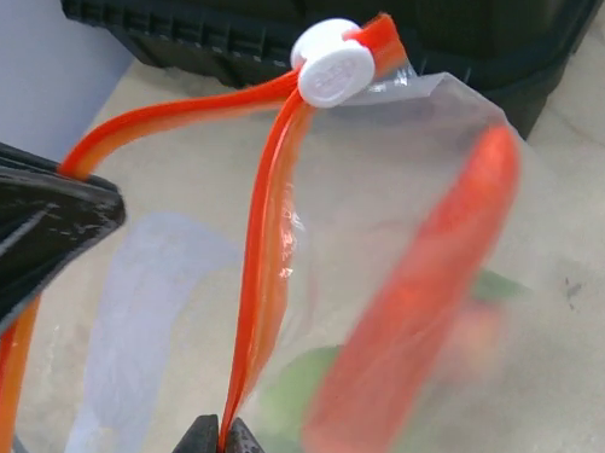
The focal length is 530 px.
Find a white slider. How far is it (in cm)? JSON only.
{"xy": [333, 61], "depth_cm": 13.8}
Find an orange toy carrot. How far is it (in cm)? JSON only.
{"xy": [370, 413], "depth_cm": 36.9}
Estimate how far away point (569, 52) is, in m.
0.264
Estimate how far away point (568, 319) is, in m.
0.329
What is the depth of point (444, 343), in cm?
35.8
